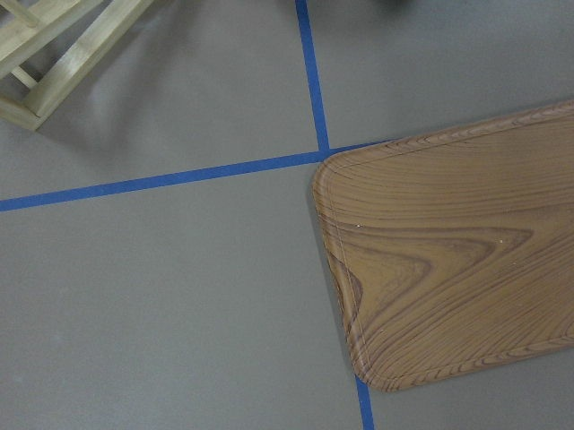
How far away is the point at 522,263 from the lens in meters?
0.370

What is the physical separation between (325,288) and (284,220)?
71 millimetres

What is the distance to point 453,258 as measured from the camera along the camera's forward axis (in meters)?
0.369

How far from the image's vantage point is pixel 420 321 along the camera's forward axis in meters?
0.367

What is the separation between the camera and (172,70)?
0.380 meters

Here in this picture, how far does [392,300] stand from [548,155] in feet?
0.631

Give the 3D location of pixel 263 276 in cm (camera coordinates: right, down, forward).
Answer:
(-2.2, 5.3, 37.6)

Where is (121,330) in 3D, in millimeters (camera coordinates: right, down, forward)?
(-148, 101, 372)

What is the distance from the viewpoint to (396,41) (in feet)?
1.262

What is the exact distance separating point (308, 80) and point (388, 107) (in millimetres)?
77

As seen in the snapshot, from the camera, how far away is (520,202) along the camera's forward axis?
1.221ft

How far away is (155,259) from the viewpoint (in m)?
0.375

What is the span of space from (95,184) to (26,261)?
9.2cm

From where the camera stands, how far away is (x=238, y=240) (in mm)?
377

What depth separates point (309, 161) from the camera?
380mm

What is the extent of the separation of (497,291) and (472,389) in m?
0.092

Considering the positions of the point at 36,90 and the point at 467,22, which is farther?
the point at 467,22

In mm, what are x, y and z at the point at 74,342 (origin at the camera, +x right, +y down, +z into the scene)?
(-189, 112, 371)

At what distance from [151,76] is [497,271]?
35.7 centimetres
